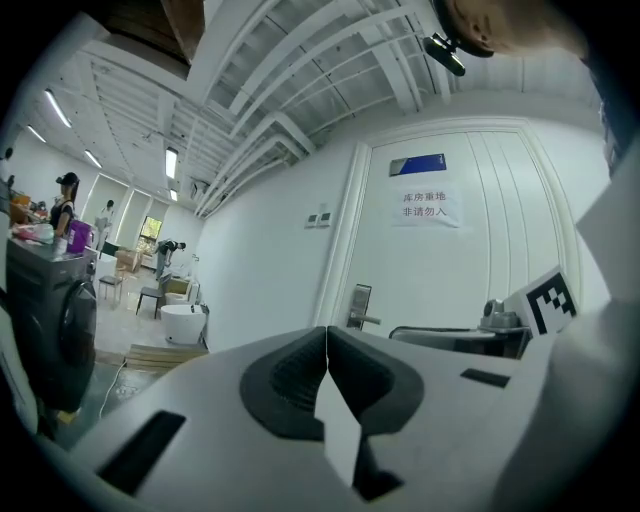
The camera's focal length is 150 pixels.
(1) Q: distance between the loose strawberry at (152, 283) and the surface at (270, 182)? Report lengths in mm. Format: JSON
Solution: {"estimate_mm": null}
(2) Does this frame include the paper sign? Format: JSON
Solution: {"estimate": true}
